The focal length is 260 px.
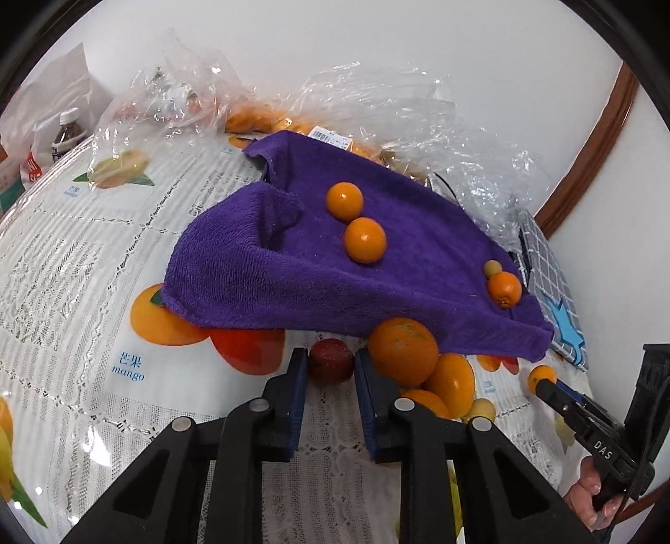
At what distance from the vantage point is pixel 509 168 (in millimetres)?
272

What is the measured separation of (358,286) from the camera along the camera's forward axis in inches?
5.15

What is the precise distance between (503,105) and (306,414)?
62.3cm

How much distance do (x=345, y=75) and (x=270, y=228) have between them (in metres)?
0.317

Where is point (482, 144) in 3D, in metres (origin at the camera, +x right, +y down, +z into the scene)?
(0.232, -0.226, 0.300)

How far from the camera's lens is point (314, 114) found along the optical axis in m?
0.306

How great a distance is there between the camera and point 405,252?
235 mm

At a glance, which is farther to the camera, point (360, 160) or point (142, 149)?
point (360, 160)

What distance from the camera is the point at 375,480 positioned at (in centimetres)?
10.1

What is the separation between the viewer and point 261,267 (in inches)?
4.49

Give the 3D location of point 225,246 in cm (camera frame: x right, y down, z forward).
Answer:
(-4.9, -2.1, 11.1)

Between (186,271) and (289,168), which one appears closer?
(186,271)

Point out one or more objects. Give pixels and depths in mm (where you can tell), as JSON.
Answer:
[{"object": "orange", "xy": [504, 289], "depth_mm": 235}, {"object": "small yellow-green fruit", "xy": [492, 267]}, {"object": "lace tablecloth", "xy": [63, 268]}, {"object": "dark red fruit", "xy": [331, 361], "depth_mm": 114}, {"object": "bottle", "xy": [67, 136]}, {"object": "purple towel", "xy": [293, 260], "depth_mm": 118}]

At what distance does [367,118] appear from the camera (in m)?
0.330

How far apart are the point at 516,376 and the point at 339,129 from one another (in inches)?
15.18

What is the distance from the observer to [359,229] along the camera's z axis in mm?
180

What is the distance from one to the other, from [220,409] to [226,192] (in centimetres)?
17.0

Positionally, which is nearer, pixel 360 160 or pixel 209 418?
pixel 209 418
